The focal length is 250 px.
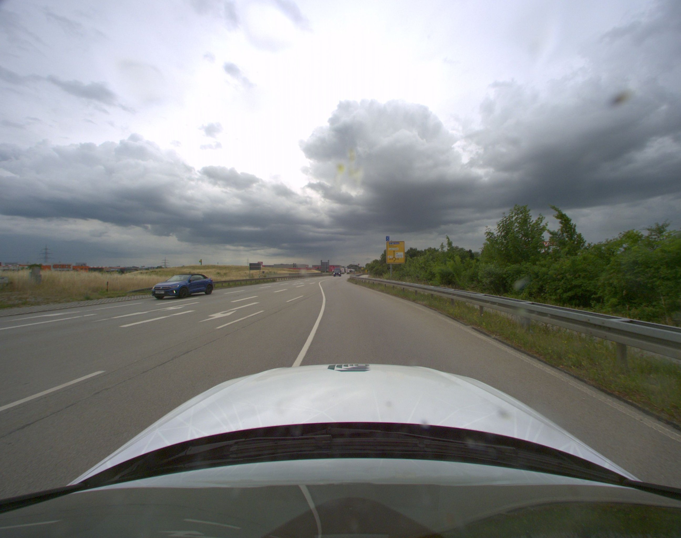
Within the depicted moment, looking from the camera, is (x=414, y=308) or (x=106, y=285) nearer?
(x=414, y=308)

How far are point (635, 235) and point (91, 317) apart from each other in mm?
19200

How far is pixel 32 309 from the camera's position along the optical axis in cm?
1216

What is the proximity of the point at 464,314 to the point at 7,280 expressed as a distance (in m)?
30.5

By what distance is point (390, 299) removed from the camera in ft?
41.9

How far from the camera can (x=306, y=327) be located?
6862 millimetres

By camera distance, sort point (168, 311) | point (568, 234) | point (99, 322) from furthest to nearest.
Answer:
point (568, 234), point (168, 311), point (99, 322)

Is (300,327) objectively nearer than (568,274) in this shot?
Yes

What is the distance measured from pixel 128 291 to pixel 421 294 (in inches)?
873

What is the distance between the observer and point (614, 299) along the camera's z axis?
743 cm

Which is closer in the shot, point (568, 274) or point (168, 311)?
point (568, 274)

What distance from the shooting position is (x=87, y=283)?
64.6ft

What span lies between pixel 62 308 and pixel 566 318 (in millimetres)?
19258

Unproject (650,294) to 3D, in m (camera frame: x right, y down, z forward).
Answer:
(8.45, 0.74, 7.04)

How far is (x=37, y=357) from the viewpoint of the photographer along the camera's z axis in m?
4.84

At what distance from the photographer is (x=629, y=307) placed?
7212mm

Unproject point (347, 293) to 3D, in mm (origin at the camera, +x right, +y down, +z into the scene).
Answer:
(148, 1680, 16601)

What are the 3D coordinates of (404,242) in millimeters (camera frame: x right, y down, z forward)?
(7413, -3112, 32089)

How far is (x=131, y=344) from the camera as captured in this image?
18.2 ft

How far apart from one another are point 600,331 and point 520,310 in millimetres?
1812

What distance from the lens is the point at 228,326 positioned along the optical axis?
7.15 metres

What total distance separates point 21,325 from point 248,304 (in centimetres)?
702

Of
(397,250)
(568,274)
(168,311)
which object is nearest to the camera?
(568,274)
